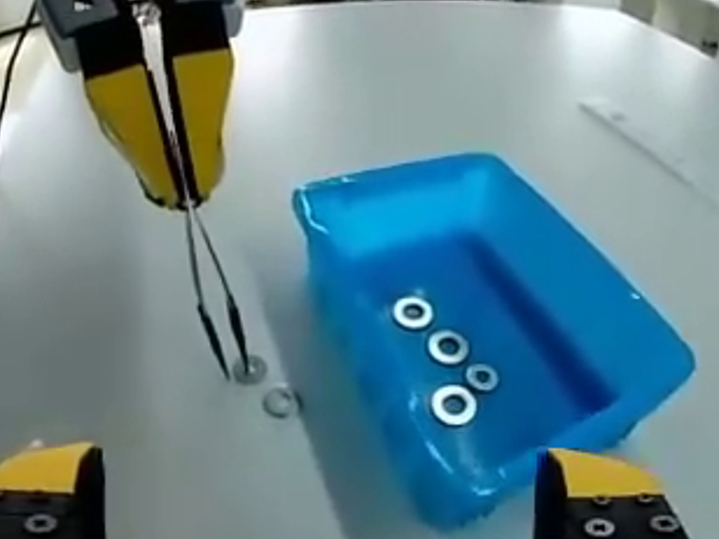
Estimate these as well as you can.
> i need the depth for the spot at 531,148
38.7 centimetres
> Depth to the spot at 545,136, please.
40.6 centimetres
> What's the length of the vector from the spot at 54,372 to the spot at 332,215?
16.2 centimetres
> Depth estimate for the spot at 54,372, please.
20.5 centimetres
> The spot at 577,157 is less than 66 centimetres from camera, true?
yes
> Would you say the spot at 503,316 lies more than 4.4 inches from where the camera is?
yes
